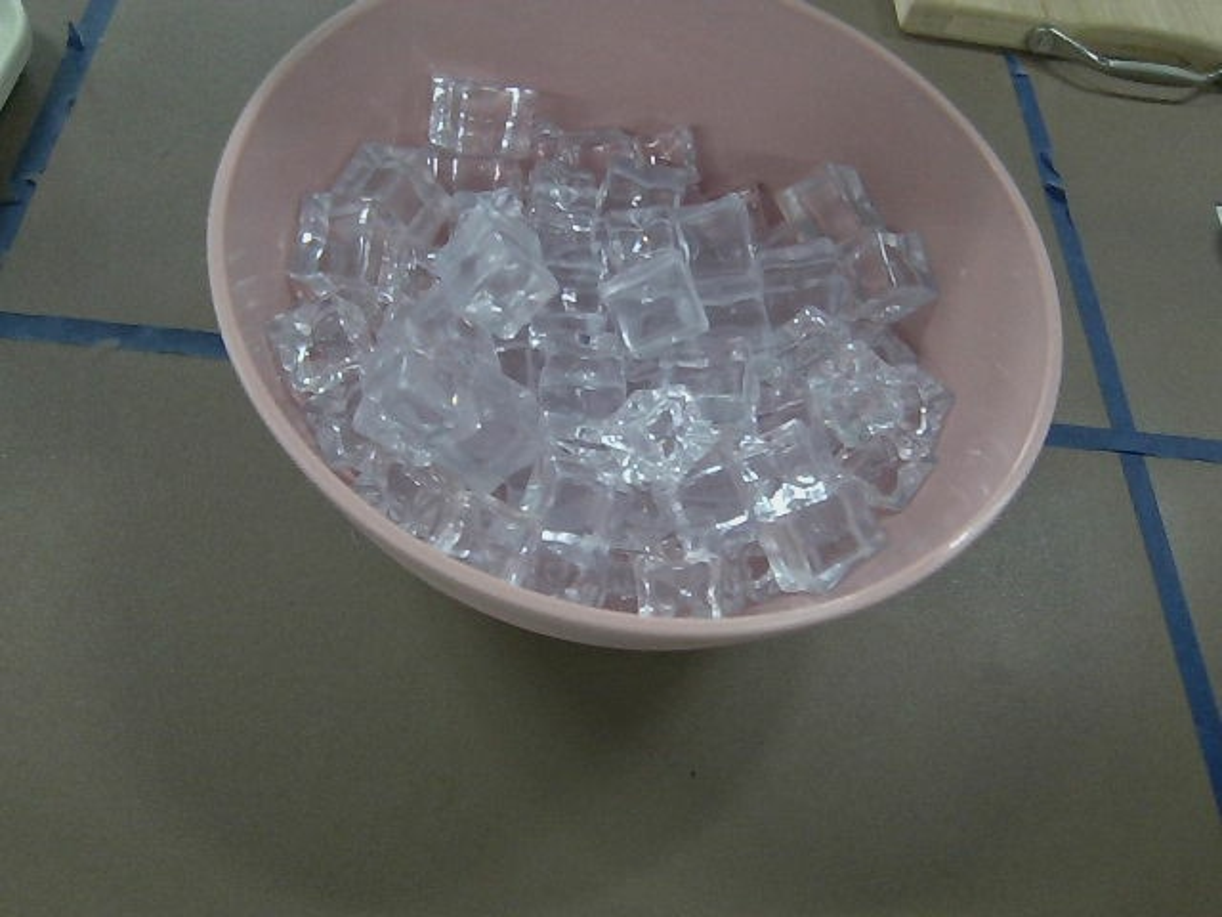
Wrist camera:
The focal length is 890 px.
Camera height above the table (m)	0.257
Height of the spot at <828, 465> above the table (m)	0.062
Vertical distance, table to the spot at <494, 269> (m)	0.073
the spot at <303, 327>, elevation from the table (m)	0.072
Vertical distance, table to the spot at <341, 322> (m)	0.071
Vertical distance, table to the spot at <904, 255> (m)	0.066
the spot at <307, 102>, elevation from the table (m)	0.088
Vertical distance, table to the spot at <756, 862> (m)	0.000
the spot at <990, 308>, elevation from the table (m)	0.080
